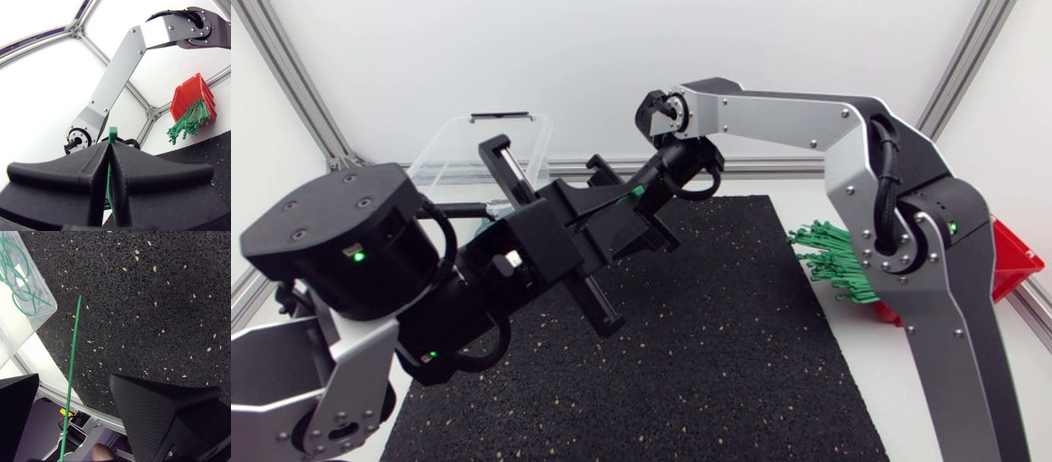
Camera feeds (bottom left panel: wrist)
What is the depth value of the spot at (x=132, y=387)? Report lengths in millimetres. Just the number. 85
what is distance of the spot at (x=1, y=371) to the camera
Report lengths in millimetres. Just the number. 526
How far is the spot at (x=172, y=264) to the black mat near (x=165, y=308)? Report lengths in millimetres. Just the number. 48
